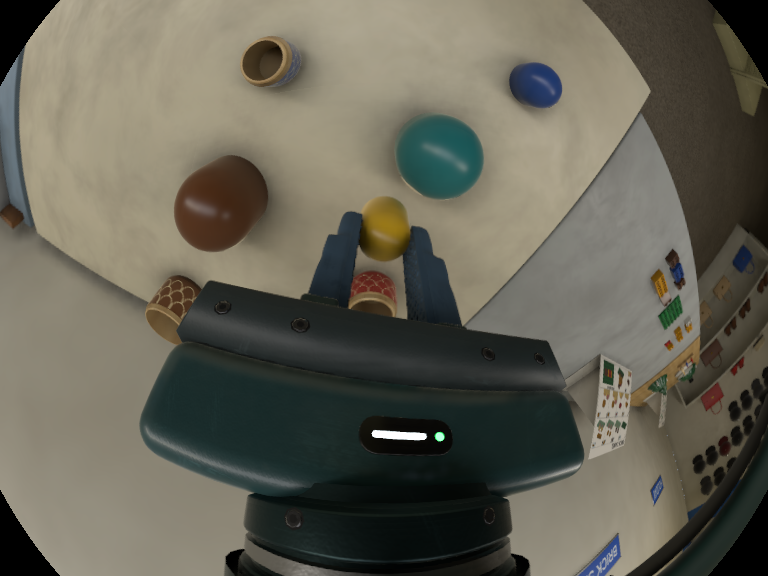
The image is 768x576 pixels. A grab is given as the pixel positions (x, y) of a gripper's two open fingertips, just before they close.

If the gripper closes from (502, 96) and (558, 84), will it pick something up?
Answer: Yes

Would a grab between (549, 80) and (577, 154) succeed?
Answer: No

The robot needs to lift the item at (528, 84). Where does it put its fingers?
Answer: [[525, 51], [533, 118]]

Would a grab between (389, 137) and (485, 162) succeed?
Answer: Yes

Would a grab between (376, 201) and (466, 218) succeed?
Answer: No

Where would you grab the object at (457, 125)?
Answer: [[396, 189], [482, 122]]

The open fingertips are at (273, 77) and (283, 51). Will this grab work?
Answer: No

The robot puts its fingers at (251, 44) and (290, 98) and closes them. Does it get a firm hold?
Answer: Yes

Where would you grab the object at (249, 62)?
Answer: [[265, 98], [292, 30]]

